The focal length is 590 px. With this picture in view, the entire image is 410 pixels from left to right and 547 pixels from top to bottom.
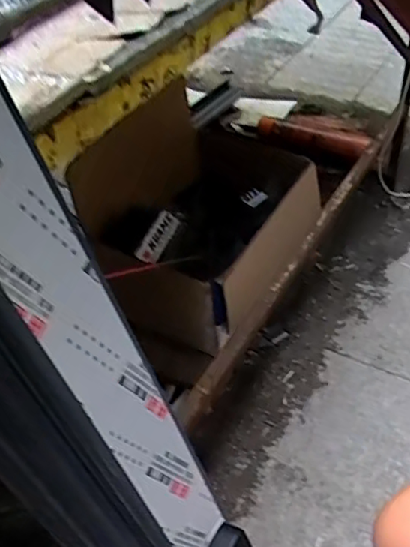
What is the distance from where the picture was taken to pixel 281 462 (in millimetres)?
951

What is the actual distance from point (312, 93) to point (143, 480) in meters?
1.868

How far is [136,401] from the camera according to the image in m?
0.291

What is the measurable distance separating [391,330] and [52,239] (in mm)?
999

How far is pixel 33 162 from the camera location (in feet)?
0.742

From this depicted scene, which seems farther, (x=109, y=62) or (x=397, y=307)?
(x=397, y=307)

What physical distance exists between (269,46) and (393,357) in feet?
5.500

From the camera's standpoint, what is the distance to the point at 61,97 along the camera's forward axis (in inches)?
15.49

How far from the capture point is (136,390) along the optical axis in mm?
290

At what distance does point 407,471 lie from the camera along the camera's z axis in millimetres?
913

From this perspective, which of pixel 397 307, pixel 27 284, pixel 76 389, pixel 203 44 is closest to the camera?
pixel 27 284

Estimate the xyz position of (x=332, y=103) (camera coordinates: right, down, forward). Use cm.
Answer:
(41.1, -54.4, 189.2)

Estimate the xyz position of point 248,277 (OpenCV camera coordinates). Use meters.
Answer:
(0.069, 0.006, 0.930)

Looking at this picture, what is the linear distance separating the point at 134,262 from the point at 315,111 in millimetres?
1120

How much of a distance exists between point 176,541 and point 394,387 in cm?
78.8

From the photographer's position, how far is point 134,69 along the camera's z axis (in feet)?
1.469

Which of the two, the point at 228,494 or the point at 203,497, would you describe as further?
the point at 228,494

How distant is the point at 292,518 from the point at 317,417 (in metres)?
0.187

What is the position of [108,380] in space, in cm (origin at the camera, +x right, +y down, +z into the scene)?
(-4.5, 5.0, 27.3)

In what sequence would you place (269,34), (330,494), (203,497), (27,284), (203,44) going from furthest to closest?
1. (269,34)
2. (330,494)
3. (203,44)
4. (203,497)
5. (27,284)

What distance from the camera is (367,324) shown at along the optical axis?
1.155m

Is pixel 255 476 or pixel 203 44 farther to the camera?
pixel 255 476

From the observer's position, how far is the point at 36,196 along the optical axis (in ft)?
0.754
